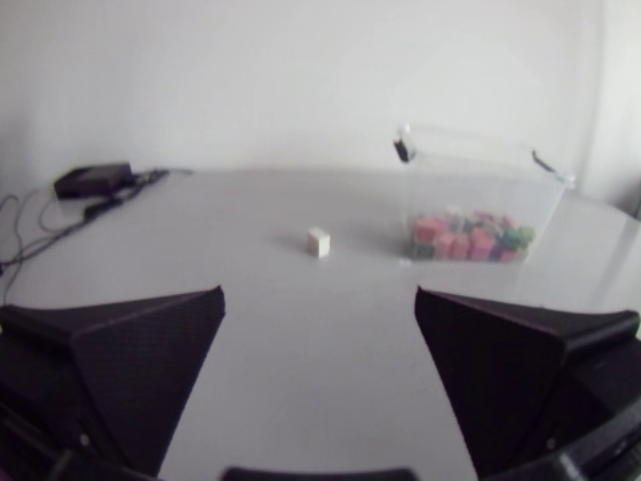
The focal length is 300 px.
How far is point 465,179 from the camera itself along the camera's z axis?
36.6 centimetres

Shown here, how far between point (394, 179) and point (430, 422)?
0.605 m

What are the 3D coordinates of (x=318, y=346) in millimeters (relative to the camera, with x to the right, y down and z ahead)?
(-2, 123, 335)

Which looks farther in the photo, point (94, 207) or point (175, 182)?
point (175, 182)

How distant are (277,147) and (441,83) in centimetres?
46.1

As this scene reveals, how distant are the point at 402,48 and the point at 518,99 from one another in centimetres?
38.0

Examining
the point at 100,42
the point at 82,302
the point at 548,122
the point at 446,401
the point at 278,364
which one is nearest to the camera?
the point at 446,401

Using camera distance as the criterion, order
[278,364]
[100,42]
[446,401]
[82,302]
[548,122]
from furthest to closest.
1. [548,122]
2. [100,42]
3. [82,302]
4. [278,364]
5. [446,401]

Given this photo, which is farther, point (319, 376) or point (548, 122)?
point (548, 122)

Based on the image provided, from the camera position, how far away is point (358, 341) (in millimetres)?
341

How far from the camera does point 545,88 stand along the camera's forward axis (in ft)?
2.066

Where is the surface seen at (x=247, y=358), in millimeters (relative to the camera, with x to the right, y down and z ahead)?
(-81, 134, 316)

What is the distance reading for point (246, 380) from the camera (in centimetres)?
29.2

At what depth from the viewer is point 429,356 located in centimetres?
31.8

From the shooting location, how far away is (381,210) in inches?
23.78

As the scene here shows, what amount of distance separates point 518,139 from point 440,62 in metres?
0.346

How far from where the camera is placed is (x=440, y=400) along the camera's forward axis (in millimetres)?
268

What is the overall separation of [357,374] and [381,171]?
23.55 inches

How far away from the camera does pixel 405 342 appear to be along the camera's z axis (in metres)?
0.336

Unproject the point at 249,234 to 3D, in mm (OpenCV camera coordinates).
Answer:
(-126, -10, 524)

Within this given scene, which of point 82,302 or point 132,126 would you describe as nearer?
point 82,302

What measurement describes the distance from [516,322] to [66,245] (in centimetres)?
70.8

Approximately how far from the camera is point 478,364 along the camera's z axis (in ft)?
0.211
